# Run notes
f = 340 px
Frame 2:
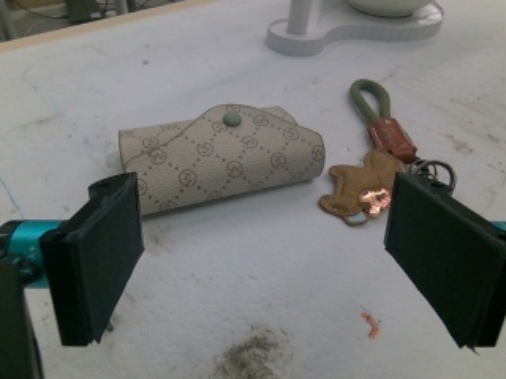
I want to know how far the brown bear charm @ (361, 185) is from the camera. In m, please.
0.199m

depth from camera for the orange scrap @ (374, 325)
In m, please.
0.150m

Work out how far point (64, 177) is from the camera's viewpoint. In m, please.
0.195m

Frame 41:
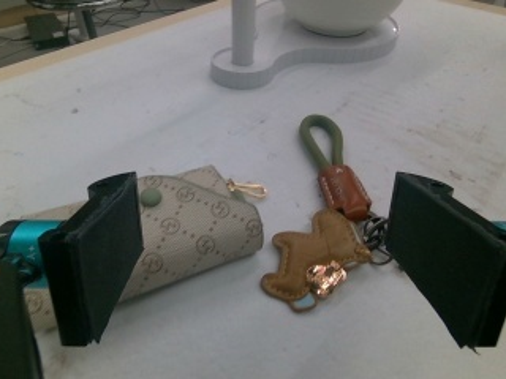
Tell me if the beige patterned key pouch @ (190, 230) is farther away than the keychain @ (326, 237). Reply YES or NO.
NO

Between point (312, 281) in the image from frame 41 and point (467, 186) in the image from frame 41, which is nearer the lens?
point (312, 281) in the image from frame 41

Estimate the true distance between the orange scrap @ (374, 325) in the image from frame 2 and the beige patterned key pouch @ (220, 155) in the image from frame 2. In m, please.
0.107m

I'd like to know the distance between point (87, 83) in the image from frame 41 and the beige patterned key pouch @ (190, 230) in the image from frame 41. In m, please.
0.221m

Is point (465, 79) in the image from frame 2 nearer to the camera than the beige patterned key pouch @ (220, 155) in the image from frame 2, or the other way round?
the beige patterned key pouch @ (220, 155) in the image from frame 2

